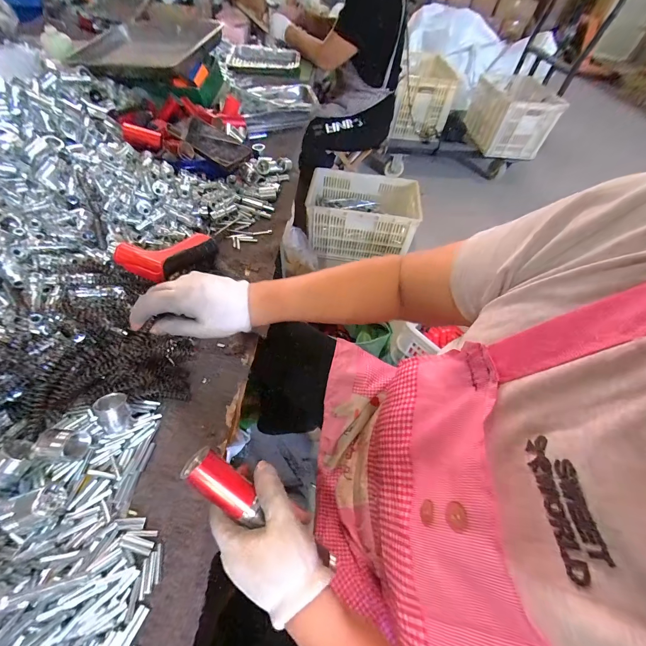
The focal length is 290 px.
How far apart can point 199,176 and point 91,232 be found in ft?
0.794

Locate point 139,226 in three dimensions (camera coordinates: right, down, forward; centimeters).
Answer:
(-29.9, -15.8, 47.1)

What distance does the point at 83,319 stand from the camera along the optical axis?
0.351 meters

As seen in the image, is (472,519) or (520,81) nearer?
(472,519)

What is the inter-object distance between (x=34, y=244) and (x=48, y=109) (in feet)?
1.194

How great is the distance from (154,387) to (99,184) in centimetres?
36.3

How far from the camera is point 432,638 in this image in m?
0.191

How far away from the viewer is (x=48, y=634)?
220mm

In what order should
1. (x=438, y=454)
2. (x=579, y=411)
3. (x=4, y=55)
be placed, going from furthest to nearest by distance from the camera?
(x=4, y=55) > (x=438, y=454) > (x=579, y=411)

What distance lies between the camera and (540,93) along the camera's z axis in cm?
160.8

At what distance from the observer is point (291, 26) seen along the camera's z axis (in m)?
1.253

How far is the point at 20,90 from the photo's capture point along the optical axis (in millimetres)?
530

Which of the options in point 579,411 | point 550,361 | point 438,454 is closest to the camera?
point 579,411

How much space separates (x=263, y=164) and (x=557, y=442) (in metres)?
0.677

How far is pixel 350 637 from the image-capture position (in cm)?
21.6

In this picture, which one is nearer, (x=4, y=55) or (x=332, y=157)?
(x=4, y=55)

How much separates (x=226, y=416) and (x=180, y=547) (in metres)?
0.122

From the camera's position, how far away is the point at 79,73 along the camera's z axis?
640 mm

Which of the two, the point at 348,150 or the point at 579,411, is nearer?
the point at 579,411

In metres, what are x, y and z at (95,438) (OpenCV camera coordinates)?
(-0.240, 0.122, 0.304)

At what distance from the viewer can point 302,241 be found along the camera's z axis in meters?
1.293

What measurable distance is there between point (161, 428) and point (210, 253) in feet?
0.830

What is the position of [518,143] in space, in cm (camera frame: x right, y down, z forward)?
(108.7, -99.7, 160.2)
